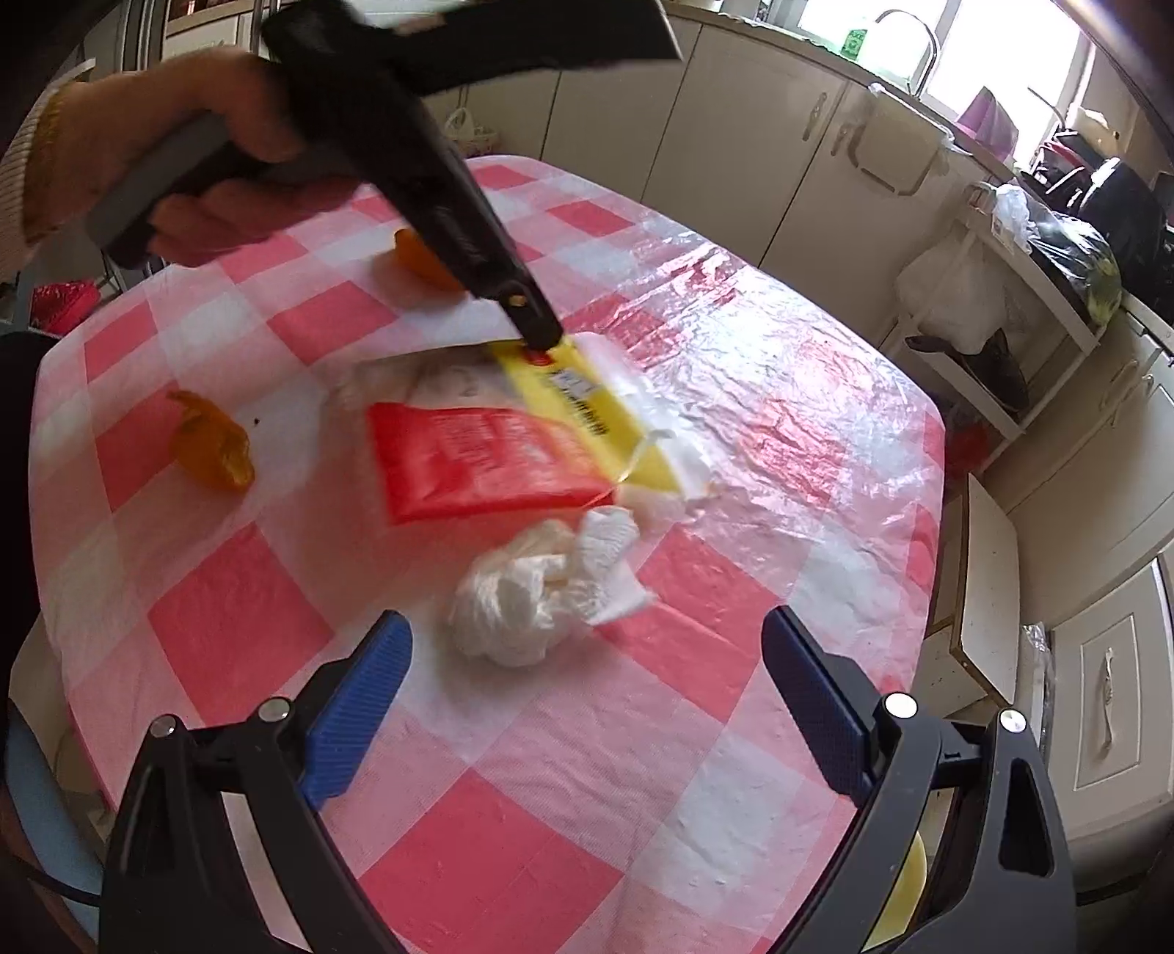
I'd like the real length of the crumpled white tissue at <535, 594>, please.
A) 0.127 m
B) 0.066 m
B)
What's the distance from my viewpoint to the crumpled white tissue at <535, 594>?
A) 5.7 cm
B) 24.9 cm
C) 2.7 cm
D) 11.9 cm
D)
